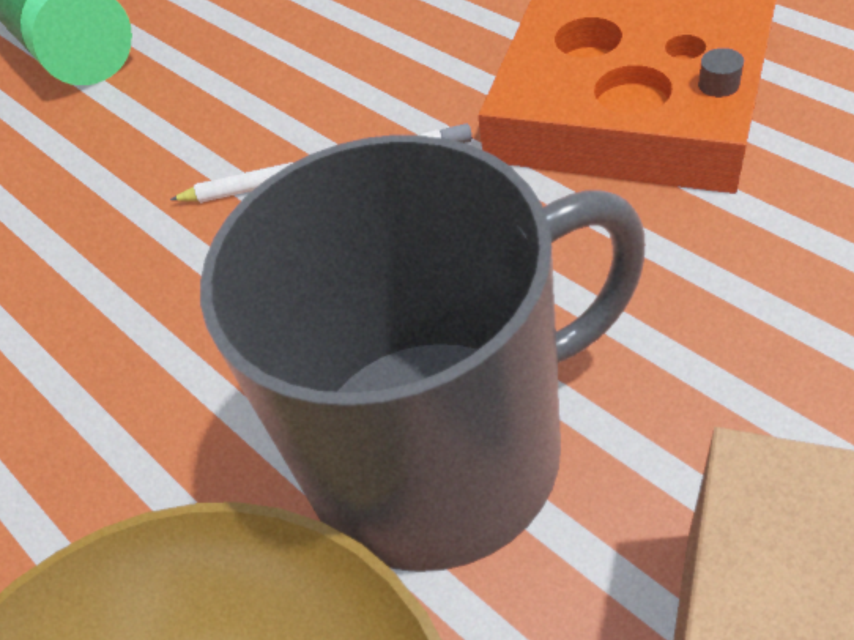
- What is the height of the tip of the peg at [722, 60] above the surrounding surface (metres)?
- 0.011 m
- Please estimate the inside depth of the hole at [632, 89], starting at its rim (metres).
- 0.009 m
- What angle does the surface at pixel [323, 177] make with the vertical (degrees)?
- 0 degrees
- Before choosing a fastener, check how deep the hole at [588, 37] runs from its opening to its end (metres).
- 0.015 m
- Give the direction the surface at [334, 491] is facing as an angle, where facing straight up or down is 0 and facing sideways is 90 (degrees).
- 90 degrees
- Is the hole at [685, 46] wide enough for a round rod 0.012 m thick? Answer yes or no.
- yes
